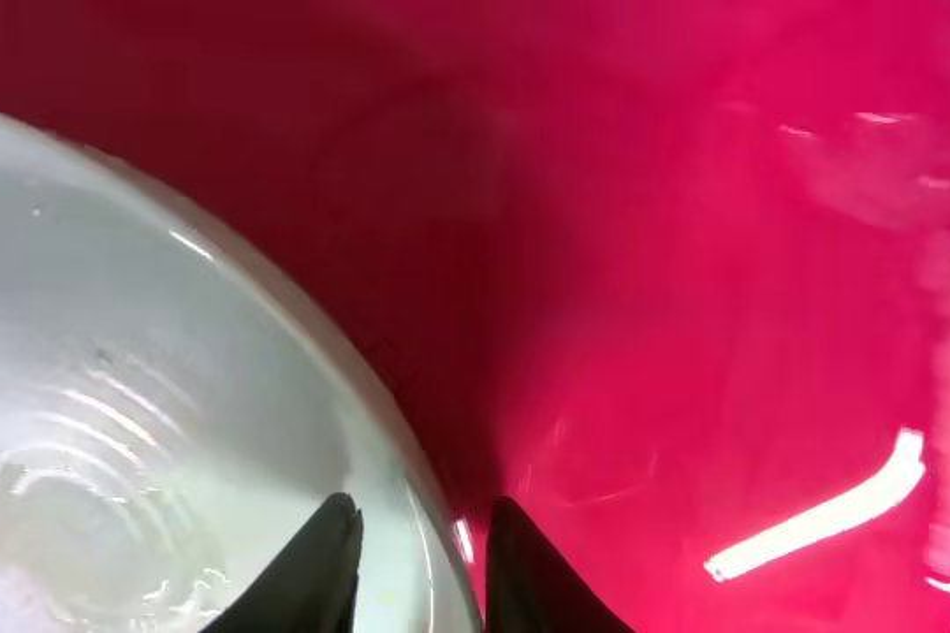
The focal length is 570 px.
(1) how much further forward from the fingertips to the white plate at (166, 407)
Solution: Still 3.5cm.
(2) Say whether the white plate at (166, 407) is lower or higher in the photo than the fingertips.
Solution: In the photo, the white plate at (166, 407) appears higher than the fingertips.
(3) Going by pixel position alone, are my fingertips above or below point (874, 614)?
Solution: In the shot, the fingertips are above point (874, 614).
